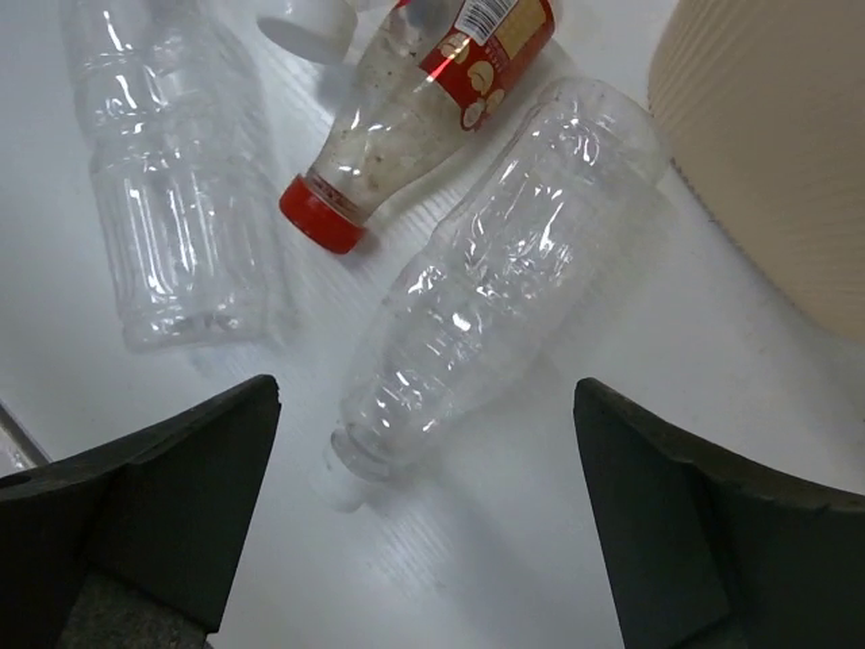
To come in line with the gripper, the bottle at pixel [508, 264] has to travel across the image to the left.
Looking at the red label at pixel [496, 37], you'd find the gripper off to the left in this shot.
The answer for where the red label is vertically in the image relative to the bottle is up.
